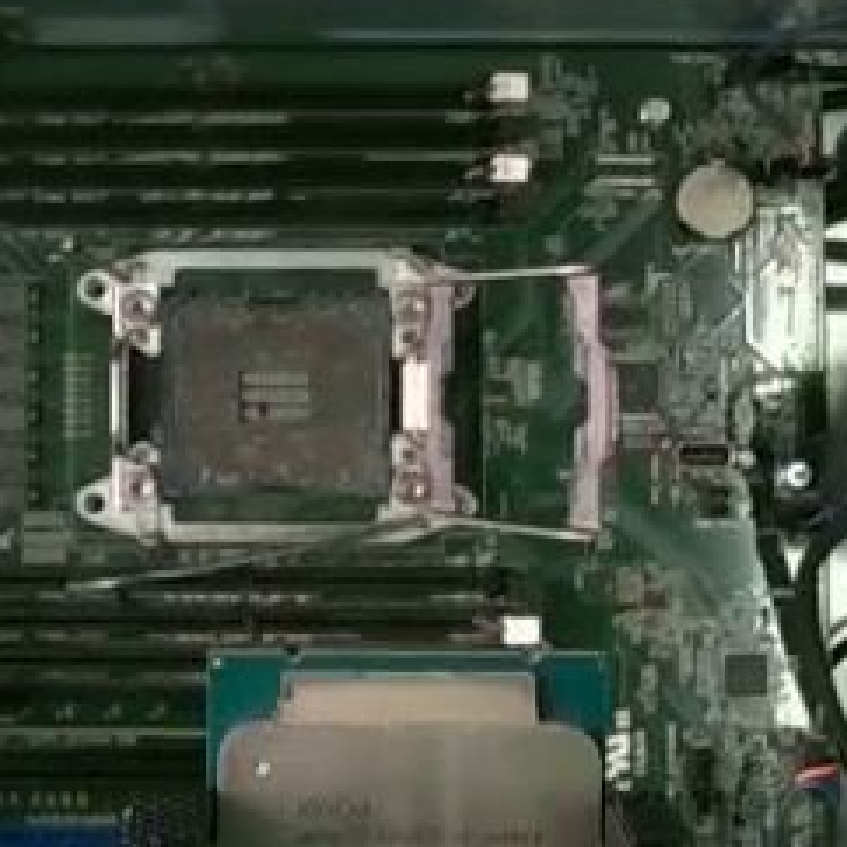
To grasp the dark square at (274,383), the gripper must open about 6.0 cm.
